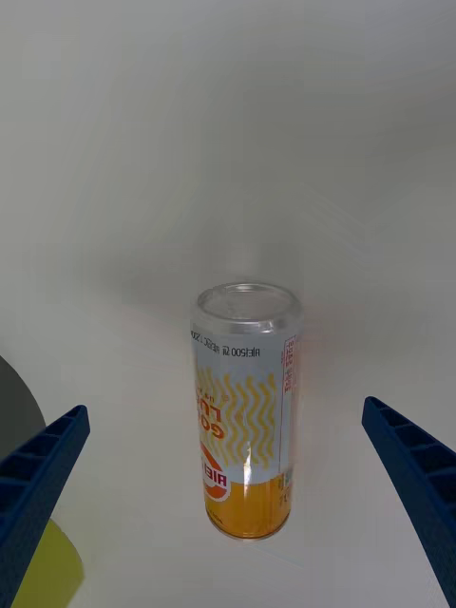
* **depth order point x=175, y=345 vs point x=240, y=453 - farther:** Point x=175, y=345.
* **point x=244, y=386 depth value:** 6.4 inches.
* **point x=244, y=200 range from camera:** 7.2 inches.
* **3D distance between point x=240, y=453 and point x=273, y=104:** 6.3 inches.
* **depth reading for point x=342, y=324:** 7.3 inches.
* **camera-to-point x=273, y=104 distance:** 6.4 inches.
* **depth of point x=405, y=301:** 6.7 inches.
